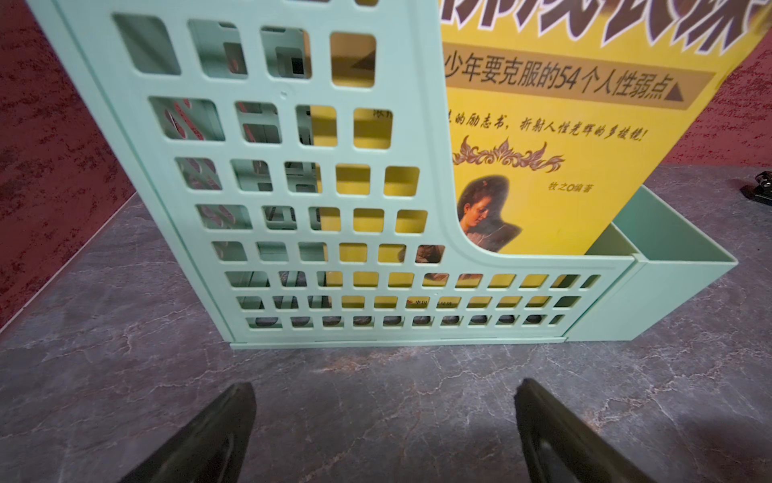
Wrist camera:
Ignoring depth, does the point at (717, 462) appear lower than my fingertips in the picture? Yes.
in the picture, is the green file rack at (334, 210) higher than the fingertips Yes.
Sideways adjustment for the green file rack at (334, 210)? 0.9 inches to the left or so.
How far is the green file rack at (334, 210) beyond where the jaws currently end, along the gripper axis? About 2.2 inches.
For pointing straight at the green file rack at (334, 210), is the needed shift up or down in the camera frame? It's up.
